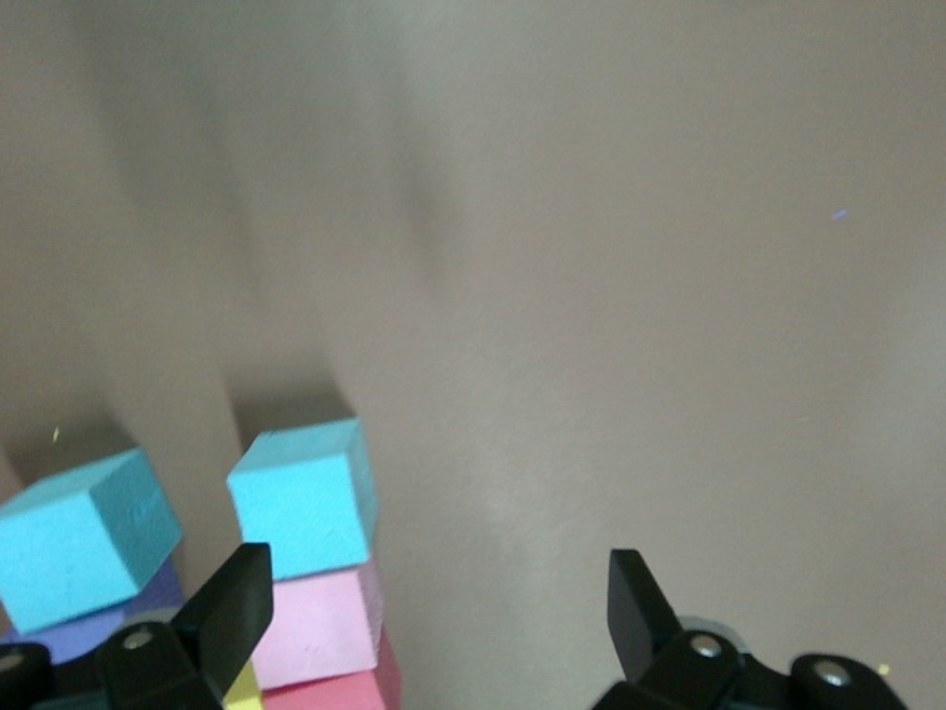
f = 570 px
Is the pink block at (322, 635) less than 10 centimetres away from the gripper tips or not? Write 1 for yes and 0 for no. 0
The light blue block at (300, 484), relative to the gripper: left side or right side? left
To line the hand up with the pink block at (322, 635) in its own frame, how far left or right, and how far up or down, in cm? left: 6.9 centimetres and down: 8.8 centimetres
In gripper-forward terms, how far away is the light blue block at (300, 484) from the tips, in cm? 10.9 centimetres
